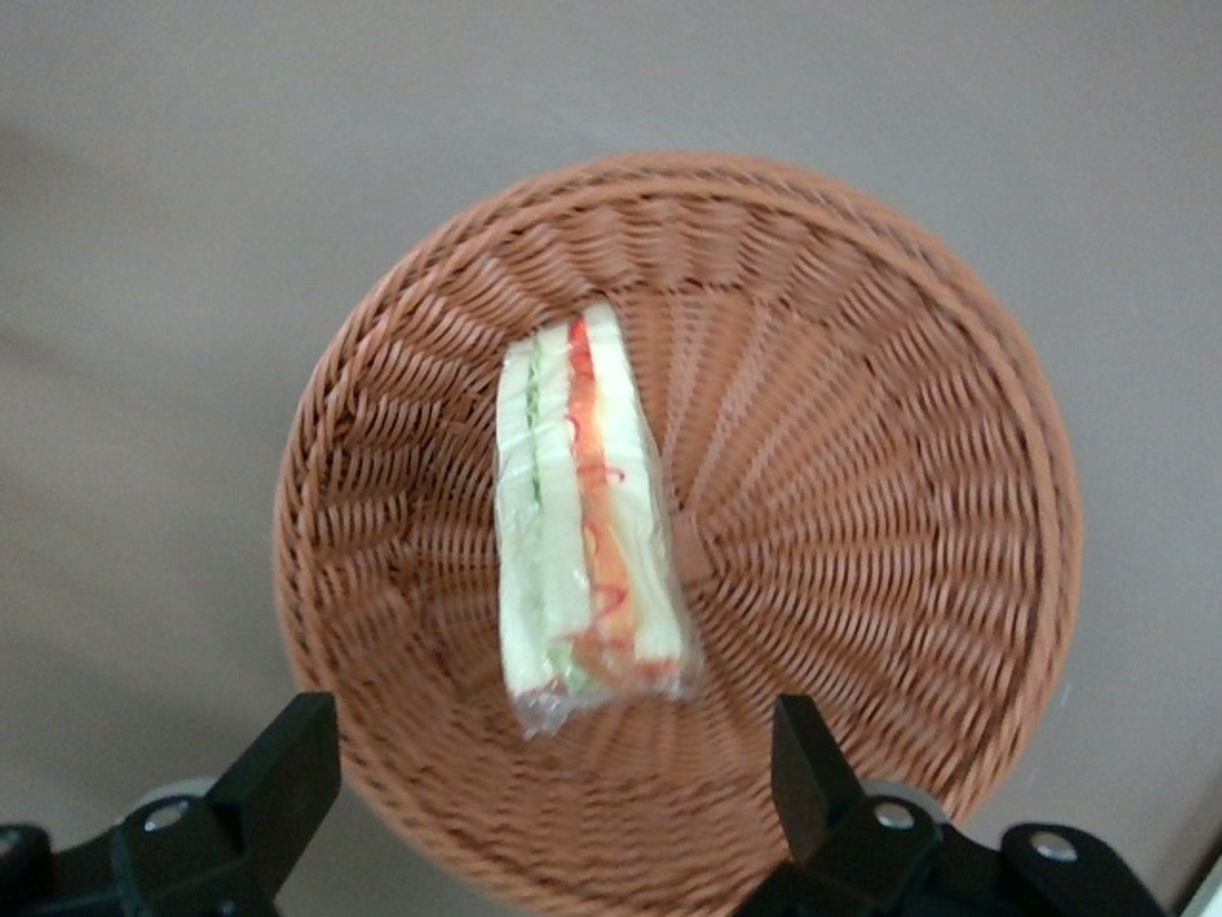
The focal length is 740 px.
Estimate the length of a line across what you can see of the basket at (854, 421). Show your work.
Physical size: about 28.9 cm
Edges: (298, 678), (1042, 378)
Apparent size = sqrt((1042 - 298)^2 + (678 - 378)^2) = 802 px
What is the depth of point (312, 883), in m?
0.351
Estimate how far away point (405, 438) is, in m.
0.295
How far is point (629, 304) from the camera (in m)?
0.294
